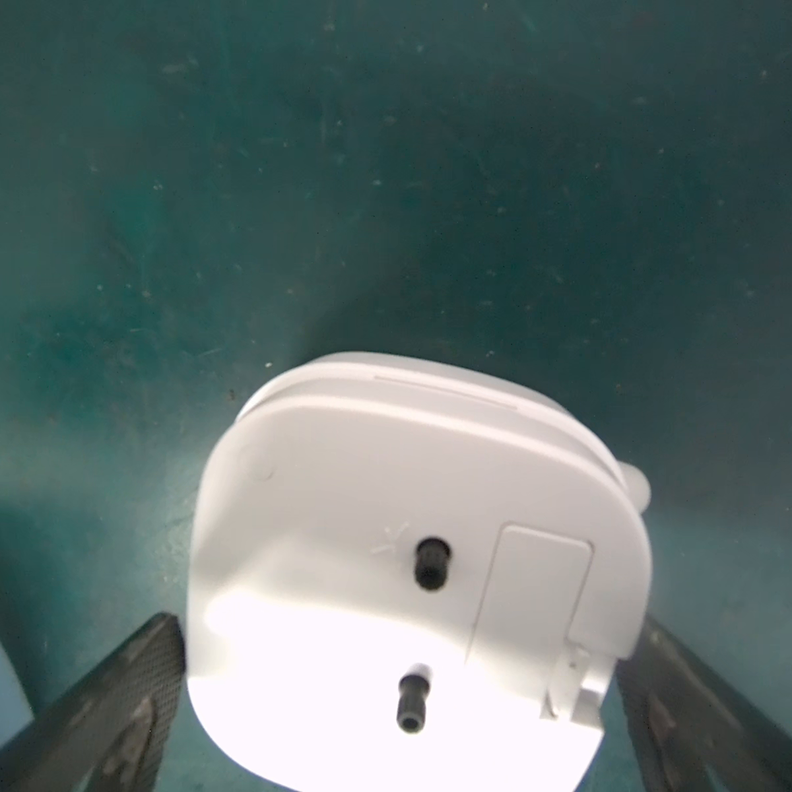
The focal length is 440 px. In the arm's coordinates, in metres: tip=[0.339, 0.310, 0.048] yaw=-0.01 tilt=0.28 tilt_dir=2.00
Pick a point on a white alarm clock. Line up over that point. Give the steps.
White alarm clock: pixel (362, 480)
Spot straight below the gripper: (390, 641)
Gap right in the picture ≈ -0.005 m
Gap up in the picture ≈ 0.036 m
Picture right, in the arm's axes = (cos(yaw), sin(yaw)) = (cos(-0.01), sin(-0.01)) = (1.000, -0.010)
Picture up, in the arm's axes = (-sin(yaw), cos(yaw)) = (0.010, 1.000)
Move = gap right × picture right + gap up × picture up = -0.005 × (1.000, -0.010) + 0.036 × (0.010, 1.000) = (-0.005, 0.036) m
Goal = tip + move = (0.339, 0.310) + (-0.005, 0.036) = (0.334, 0.346) m
Distance to move = √((-0.005)² + 0.036²) = 0.036 m
Already lined up (within 0.02 m)? 0.036 ≥ 0.02, so no
